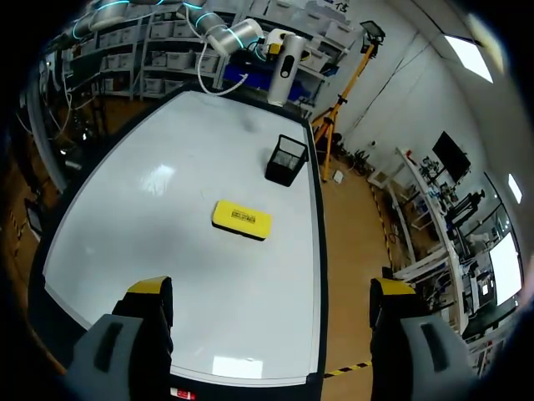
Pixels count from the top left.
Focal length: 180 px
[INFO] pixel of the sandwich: No sandwich in view
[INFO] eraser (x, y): (241,219)
